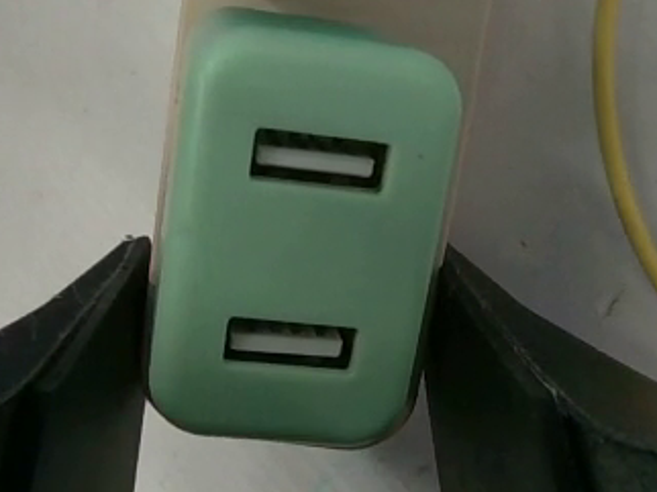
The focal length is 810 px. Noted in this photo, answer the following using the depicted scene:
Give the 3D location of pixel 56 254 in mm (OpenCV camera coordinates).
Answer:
(-67, 2, 194)

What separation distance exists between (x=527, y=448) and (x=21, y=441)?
1.93 inches

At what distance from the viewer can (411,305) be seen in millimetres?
113

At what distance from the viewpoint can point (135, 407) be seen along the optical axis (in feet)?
0.420

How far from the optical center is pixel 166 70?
171 millimetres

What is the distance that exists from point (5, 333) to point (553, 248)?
0.092m

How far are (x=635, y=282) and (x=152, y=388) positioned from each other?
82 millimetres

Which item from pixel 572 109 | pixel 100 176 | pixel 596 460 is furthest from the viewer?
pixel 100 176

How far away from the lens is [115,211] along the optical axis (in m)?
0.184

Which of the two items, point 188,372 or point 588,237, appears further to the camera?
point 588,237

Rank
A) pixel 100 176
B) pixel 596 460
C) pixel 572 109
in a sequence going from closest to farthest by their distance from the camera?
pixel 596 460 < pixel 572 109 < pixel 100 176

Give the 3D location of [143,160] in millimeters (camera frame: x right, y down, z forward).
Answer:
(-41, -19, 178)

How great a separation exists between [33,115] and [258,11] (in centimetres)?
9.3

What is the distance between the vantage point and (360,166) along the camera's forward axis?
0.354 ft

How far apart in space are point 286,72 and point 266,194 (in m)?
0.016

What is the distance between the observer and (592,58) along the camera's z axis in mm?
127

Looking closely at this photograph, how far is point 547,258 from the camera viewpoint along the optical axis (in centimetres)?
14.5

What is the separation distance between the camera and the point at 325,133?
0.105 meters

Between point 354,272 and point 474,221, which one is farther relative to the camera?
point 474,221

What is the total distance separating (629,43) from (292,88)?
0.208ft

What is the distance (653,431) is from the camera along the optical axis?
0.218ft

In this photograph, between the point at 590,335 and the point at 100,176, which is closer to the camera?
the point at 590,335

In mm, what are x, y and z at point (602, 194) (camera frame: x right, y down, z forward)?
(47, -9, 138)
